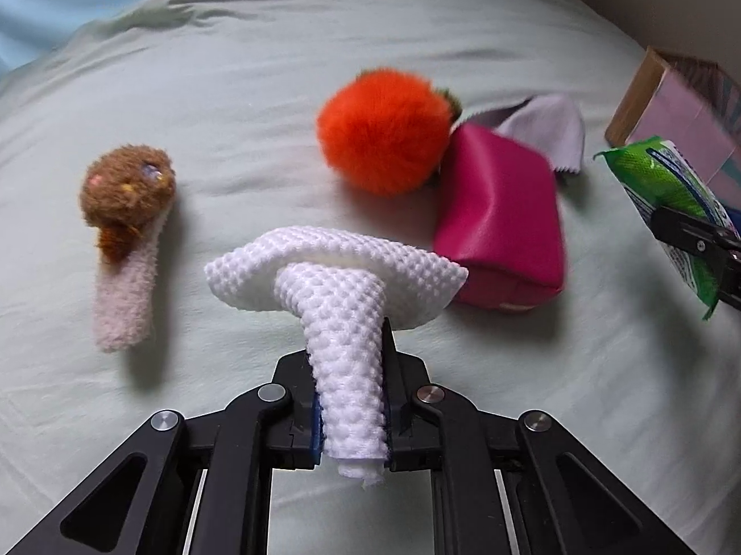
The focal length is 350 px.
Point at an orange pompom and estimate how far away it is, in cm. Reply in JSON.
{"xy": [384, 128], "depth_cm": 16.5}
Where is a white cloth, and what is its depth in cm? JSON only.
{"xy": [343, 282], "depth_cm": 9.9}
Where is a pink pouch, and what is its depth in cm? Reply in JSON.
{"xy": [497, 225], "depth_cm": 14.8}
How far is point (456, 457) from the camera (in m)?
0.055
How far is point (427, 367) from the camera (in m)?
0.154
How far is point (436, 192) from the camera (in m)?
0.209
